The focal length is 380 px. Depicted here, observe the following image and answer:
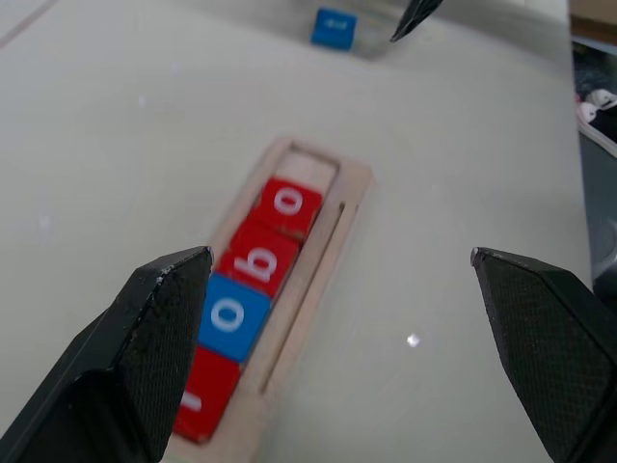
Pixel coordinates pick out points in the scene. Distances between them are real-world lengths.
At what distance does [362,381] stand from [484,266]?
0.079m

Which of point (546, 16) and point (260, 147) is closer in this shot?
point (260, 147)

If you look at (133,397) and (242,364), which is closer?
(133,397)

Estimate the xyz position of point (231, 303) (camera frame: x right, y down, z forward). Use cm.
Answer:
(-3.2, 2.9, 15.7)

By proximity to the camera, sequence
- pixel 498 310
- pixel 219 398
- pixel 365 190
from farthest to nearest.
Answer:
pixel 365 190 → pixel 219 398 → pixel 498 310

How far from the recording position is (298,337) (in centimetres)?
15.9

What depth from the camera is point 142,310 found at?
0.064 metres

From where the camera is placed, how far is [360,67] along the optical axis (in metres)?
0.253

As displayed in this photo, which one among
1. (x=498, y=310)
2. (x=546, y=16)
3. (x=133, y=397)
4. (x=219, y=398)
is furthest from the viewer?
(x=546, y=16)

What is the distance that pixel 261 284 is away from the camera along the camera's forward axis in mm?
163

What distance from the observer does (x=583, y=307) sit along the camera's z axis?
0.213 ft

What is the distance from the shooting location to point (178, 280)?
3.10 inches

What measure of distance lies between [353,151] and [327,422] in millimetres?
138

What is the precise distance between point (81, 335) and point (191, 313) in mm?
26

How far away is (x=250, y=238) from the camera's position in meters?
0.171

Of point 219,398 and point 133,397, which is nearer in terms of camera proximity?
point 133,397

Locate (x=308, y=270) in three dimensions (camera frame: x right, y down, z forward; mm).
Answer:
(0, 17, 176)

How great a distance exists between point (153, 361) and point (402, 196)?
160 millimetres

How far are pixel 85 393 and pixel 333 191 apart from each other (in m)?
0.154

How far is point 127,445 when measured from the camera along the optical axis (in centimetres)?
6.2

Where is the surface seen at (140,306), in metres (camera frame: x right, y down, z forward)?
(-0.029, 0.013, 0.065)

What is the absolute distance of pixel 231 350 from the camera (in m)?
0.148
